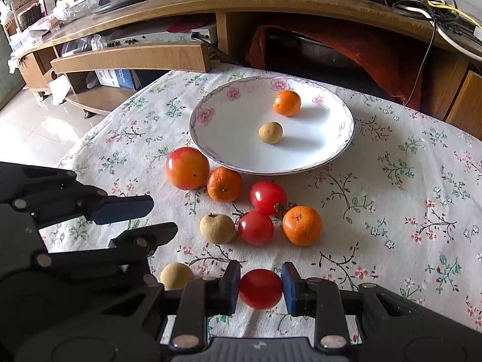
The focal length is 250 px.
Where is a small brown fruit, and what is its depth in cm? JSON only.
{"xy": [216, 228], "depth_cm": 20.1}
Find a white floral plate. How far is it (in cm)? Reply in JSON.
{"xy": [226, 121], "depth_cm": 29.3}
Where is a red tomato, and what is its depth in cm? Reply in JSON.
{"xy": [259, 287], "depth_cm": 12.6}
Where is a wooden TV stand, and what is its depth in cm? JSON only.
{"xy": [451, 87], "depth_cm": 31.4}
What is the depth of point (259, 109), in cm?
30.7
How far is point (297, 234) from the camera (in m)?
0.197
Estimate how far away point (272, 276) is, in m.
0.131
